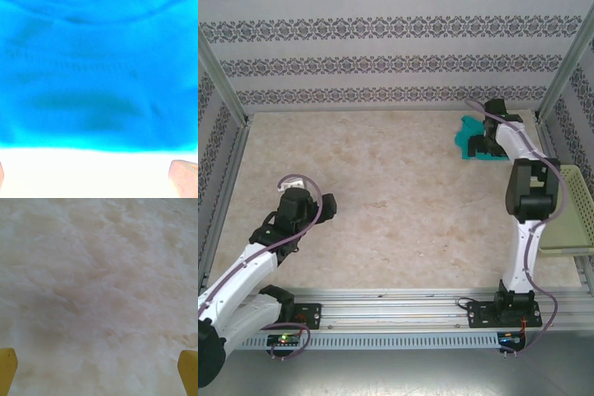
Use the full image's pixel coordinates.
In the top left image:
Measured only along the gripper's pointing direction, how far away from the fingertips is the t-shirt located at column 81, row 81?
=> 5.8 centimeters
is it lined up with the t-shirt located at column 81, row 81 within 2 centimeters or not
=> No
